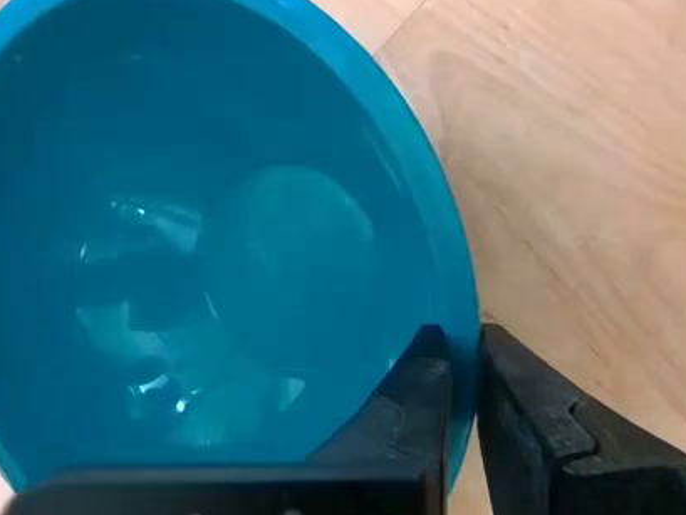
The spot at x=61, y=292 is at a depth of one hundred sixty-two millimetres.
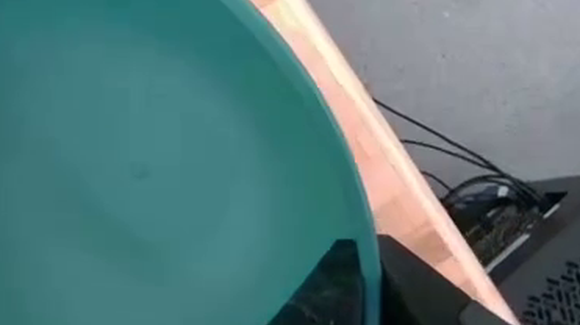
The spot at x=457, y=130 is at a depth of one thousand eighty-seven millimetres.
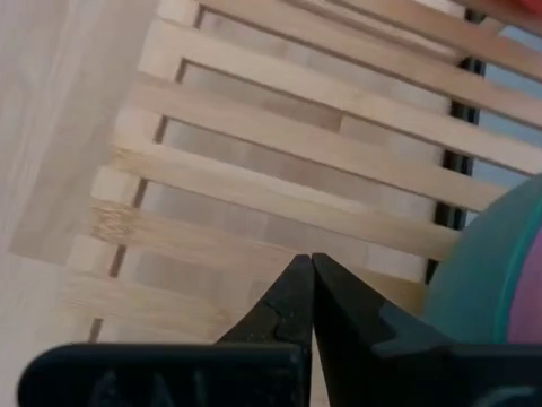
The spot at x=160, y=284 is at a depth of two hundred ninety-one millimetres.
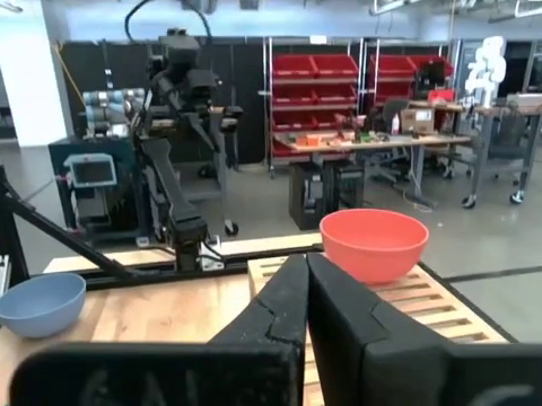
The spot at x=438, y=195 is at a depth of three thousand eight hundred thirteen millimetres.
